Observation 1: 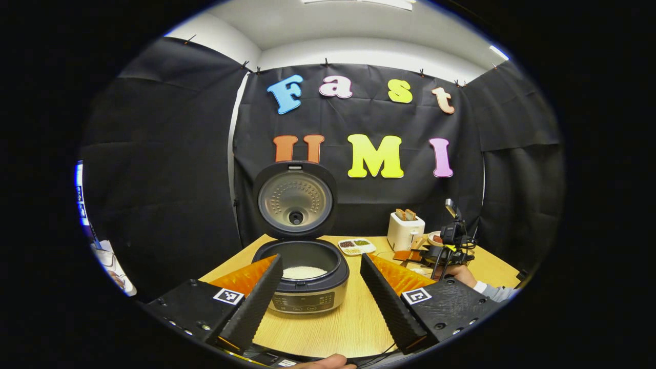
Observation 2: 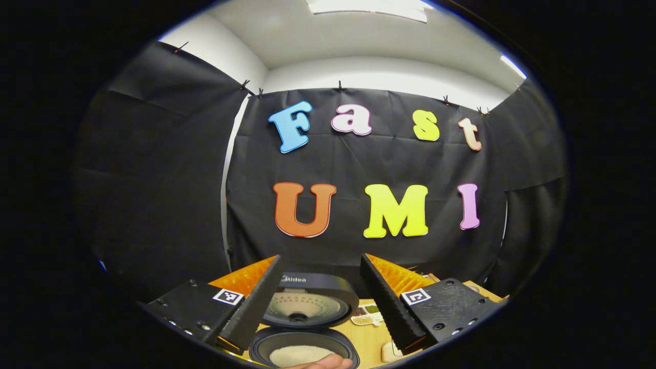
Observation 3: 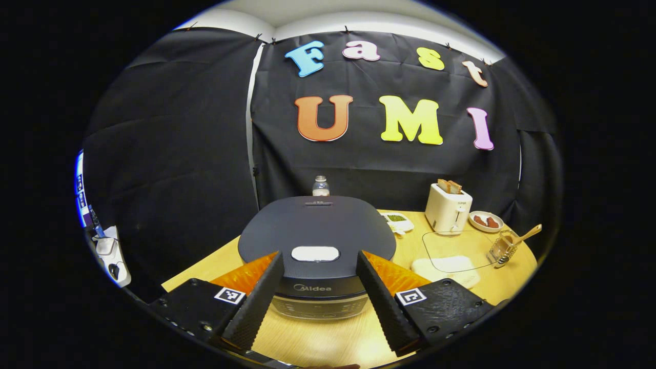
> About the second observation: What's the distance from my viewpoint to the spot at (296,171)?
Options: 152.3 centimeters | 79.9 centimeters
79.9 centimeters
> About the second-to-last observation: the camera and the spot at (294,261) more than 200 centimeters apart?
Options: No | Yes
No
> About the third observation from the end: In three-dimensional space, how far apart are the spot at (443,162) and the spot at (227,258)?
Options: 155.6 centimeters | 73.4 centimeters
155.6 centimeters
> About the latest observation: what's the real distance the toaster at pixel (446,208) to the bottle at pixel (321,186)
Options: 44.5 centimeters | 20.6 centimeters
44.5 centimeters
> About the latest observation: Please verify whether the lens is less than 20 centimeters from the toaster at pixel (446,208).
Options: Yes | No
No
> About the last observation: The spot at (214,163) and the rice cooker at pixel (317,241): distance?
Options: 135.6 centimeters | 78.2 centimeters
78.2 centimeters
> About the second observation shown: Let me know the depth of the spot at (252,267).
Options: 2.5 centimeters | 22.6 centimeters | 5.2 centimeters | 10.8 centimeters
10.8 centimeters
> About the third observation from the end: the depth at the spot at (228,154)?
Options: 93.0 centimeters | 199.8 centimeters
93.0 centimeters
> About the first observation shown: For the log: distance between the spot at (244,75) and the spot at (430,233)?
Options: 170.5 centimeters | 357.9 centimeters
170.5 centimeters
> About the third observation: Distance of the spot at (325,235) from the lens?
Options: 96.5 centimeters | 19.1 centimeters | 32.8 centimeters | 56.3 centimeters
19.1 centimeters
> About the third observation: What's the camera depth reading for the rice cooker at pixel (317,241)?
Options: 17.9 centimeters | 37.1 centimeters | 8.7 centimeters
17.9 centimeters
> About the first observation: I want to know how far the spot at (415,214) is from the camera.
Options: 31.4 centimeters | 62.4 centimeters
62.4 centimeters
